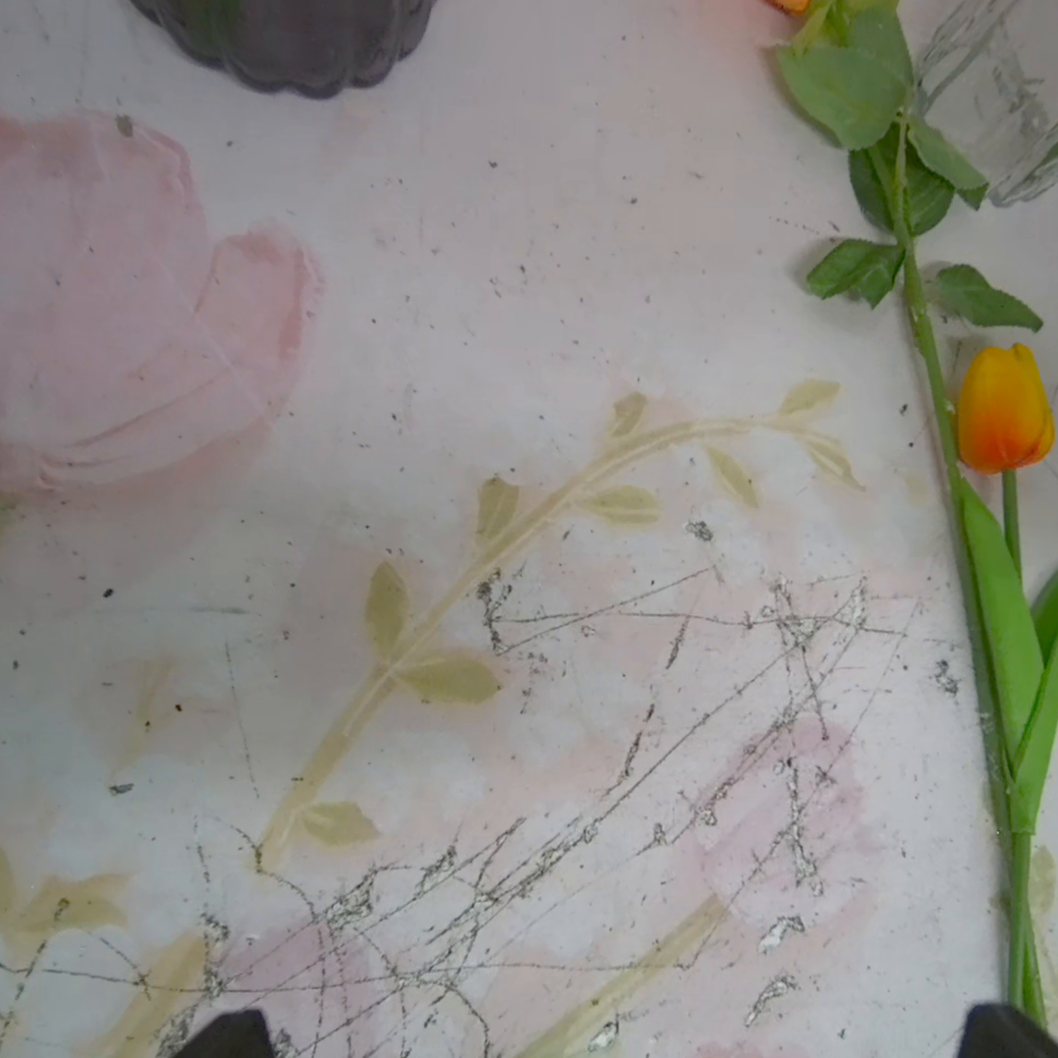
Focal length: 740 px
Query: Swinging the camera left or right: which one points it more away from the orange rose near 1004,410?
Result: left
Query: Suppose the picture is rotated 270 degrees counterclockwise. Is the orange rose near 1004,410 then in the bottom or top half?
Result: bottom
